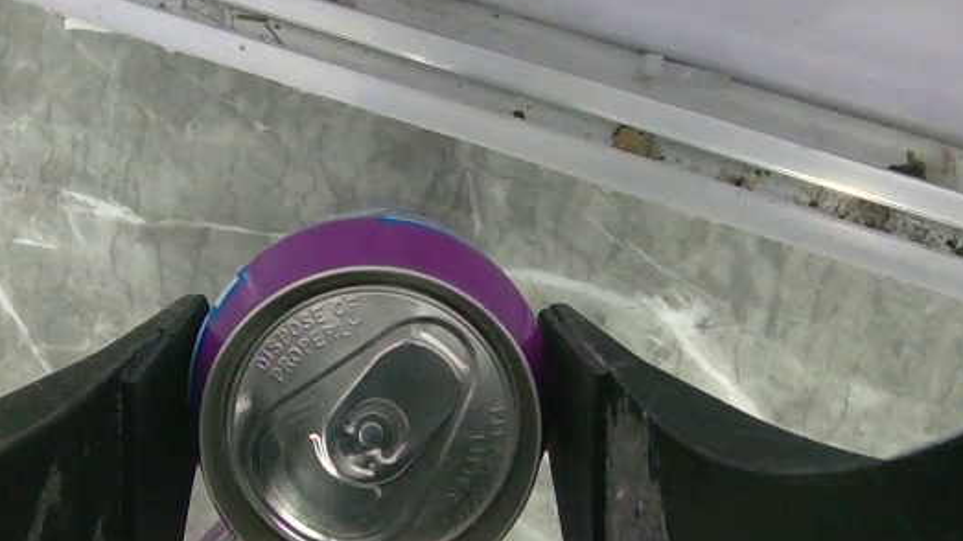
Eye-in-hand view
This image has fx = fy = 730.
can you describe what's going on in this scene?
a purple drink can with a silver lid sits between two black gripper fingers, seen from above. under it is a grey-green marbled surface with pale streaks. along the top there's a whitish track or frame with dirt and bits of debris in its grooves.
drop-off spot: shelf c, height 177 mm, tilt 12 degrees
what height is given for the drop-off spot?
the drop-off height is 177 mm.
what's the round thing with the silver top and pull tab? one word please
can
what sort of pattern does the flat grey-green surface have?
it has a marble-like pattern with pale, whitish veins running through it.
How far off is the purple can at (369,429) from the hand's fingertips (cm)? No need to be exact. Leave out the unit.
4
